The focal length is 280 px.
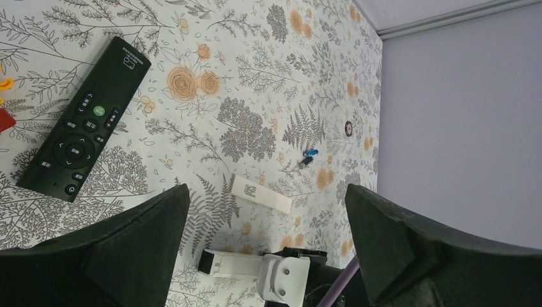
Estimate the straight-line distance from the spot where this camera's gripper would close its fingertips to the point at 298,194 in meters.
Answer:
0.378

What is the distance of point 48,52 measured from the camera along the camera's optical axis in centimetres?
22.3

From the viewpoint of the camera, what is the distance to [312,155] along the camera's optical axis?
0.547m

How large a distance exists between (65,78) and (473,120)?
914 millimetres

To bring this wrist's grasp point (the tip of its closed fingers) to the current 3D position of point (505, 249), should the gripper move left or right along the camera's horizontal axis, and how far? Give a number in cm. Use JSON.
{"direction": "right", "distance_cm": 5.6}

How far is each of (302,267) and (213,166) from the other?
167 mm

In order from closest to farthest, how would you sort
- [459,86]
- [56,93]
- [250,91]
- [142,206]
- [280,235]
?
[142,206], [56,93], [250,91], [280,235], [459,86]

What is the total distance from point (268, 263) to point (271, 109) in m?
0.255

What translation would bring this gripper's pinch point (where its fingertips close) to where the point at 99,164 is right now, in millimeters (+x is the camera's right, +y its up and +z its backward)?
(-159, 11, -104)

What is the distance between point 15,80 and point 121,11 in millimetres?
113

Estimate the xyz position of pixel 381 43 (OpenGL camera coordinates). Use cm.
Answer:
(36.4, 37.7, -90.9)

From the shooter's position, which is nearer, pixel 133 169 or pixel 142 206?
pixel 142 206

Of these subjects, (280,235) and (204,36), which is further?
(280,235)

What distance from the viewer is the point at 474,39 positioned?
77.6 centimetres

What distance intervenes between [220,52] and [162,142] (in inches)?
5.79

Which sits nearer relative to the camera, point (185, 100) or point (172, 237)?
point (172, 237)

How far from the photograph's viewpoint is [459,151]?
0.777 meters

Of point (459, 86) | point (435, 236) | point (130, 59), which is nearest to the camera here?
point (435, 236)

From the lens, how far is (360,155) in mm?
769

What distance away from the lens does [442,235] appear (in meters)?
0.079

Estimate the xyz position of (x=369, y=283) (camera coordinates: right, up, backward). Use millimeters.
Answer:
(40, -53, -113)

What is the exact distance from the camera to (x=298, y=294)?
276mm

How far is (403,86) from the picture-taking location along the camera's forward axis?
88.6 centimetres

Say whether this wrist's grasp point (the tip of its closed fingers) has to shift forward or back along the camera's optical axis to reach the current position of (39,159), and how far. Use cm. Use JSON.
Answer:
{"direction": "forward", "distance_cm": 6.1}

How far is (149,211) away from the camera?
0.101 m

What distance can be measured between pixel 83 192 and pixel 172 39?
18.6cm

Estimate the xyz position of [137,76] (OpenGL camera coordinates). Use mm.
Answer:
(-132, 78, -266)
